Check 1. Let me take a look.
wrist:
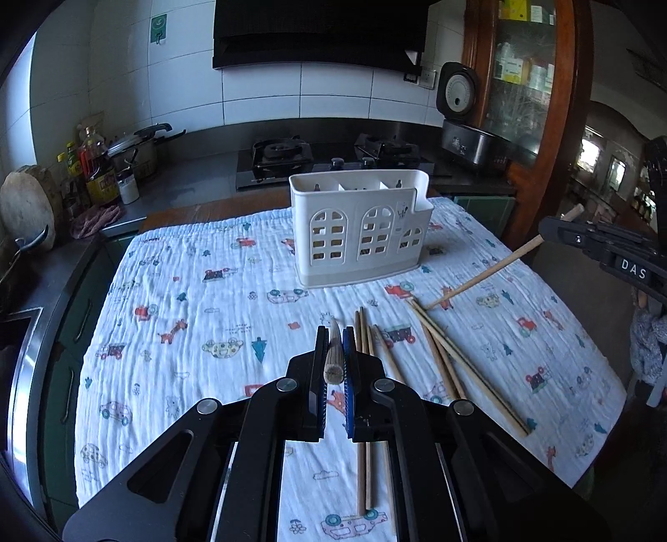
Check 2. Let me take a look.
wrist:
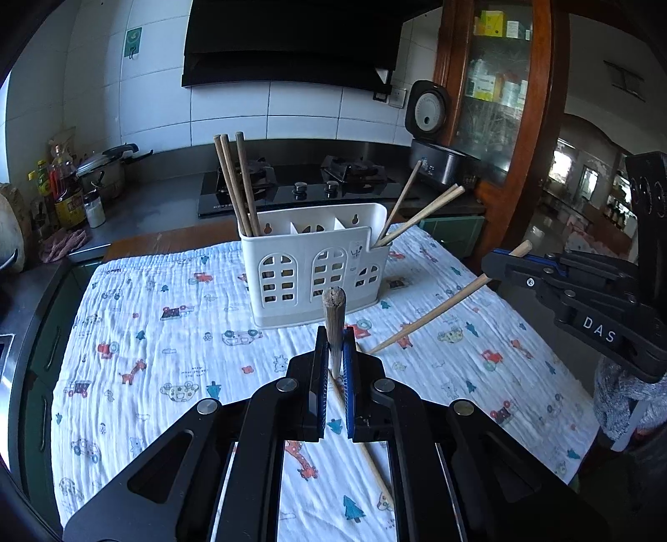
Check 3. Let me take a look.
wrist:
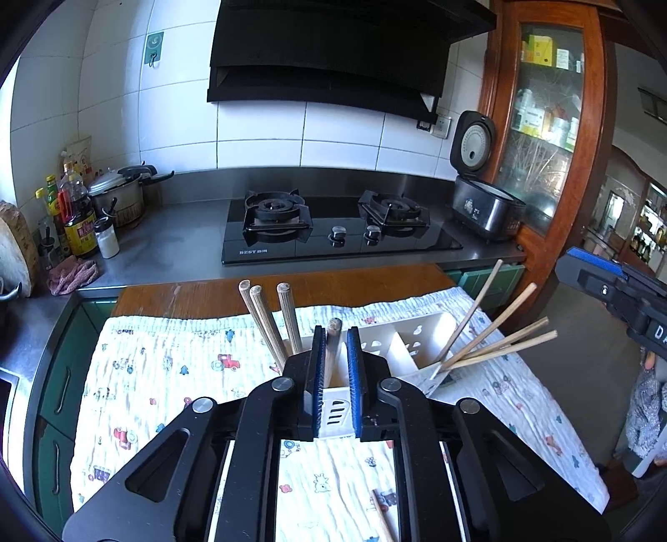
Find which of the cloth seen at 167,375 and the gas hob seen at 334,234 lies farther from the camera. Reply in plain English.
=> I think the gas hob.
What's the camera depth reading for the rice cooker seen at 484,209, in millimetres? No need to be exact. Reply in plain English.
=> Somewhere near 842 mm.
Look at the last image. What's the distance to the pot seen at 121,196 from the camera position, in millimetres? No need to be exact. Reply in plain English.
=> It's roughly 592 mm from the lens.
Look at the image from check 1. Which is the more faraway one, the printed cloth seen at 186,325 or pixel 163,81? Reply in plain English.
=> The more distant is pixel 163,81.
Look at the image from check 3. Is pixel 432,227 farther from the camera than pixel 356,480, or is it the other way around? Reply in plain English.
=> Pixel 432,227 is the more distant one.
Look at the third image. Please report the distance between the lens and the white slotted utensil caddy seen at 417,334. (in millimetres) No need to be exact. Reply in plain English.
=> Looks like 287 mm.
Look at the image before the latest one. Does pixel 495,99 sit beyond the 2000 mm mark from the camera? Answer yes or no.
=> no
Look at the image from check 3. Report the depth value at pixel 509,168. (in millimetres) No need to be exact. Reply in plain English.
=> About 960 mm from the camera.
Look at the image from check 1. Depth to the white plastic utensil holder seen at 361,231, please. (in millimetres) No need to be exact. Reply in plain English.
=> I'd say 314 mm.
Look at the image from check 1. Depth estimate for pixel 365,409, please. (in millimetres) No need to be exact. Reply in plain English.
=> That's 68 mm.
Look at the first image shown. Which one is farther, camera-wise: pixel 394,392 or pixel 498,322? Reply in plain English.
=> I'd go with pixel 498,322.
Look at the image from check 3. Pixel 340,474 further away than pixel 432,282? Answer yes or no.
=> no
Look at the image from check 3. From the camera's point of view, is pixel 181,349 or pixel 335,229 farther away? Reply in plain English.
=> Pixel 335,229 is deeper.
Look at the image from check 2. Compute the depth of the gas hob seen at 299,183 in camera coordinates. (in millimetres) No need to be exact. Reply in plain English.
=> 772 mm, roughly.
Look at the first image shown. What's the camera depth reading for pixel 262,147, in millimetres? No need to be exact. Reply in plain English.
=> Roughly 801 mm.
